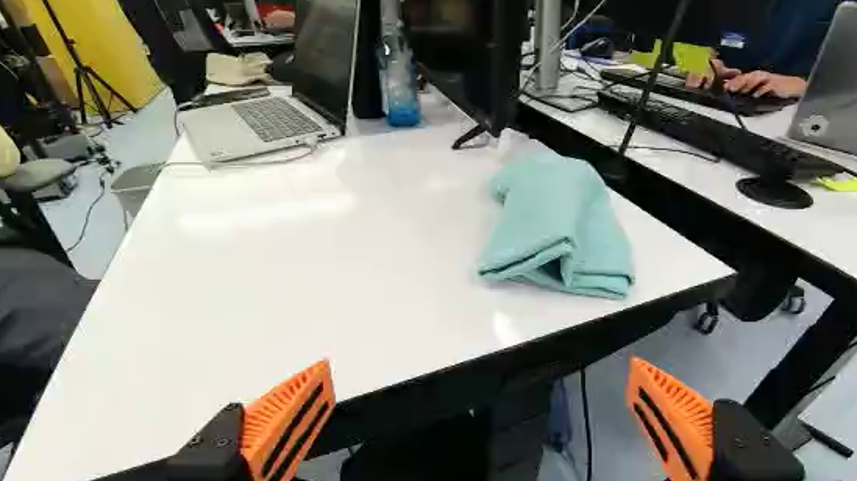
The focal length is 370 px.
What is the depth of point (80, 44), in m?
3.10
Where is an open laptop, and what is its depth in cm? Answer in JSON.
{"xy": [273, 117], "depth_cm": 71.5}
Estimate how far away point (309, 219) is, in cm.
45.4
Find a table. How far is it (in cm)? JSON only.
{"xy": [334, 274], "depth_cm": 37.2}
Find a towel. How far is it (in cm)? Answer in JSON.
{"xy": [553, 227], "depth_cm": 35.3}
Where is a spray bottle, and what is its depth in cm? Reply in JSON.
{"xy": [397, 71], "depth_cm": 66.8}
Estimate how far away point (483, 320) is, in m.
0.32
